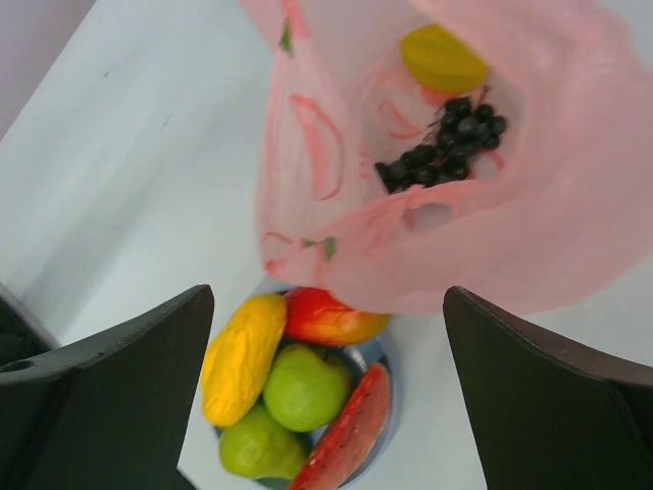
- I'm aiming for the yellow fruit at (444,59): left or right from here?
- That's right.
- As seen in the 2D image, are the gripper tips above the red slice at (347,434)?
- Yes.
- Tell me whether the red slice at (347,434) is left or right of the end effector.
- Pretty sure it's right.
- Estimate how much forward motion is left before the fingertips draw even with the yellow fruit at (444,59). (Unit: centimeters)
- About 31 centimeters.
